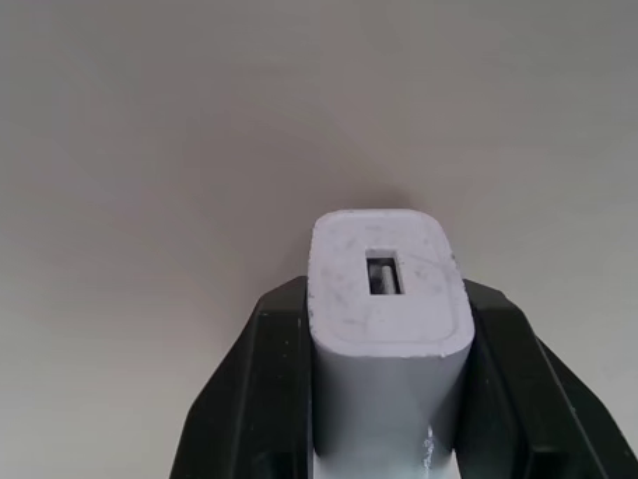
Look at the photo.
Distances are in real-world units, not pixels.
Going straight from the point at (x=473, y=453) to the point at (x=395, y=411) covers 12 mm.
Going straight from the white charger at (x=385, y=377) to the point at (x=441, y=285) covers 16 mm.
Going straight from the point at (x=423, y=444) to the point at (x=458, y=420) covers 6 mm.
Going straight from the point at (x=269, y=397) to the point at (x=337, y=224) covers 33 mm.
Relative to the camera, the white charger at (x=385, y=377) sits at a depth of 71 mm.
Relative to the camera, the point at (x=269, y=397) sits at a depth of 64 mm.
